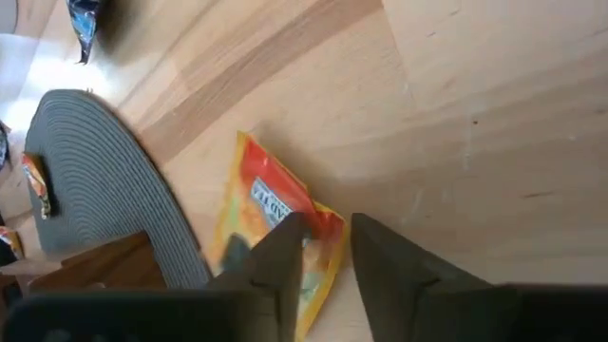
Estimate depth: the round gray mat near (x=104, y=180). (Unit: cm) 22.9 cm
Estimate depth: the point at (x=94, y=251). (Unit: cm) 18.5 cm
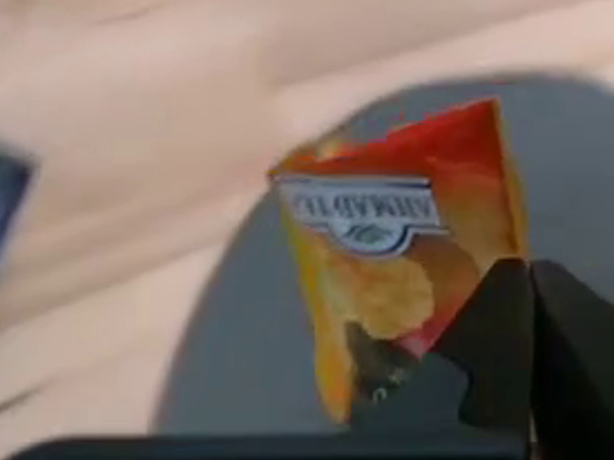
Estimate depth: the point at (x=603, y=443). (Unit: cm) 6.2 cm
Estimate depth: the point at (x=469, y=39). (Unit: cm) 32.2 cm
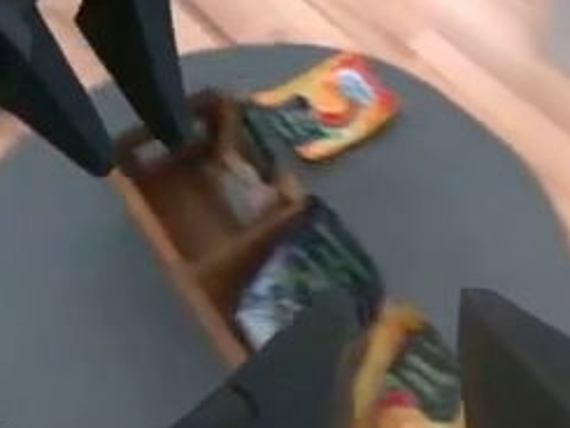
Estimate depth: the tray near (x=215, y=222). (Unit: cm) 43.5 cm
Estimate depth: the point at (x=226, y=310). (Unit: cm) 38.3 cm
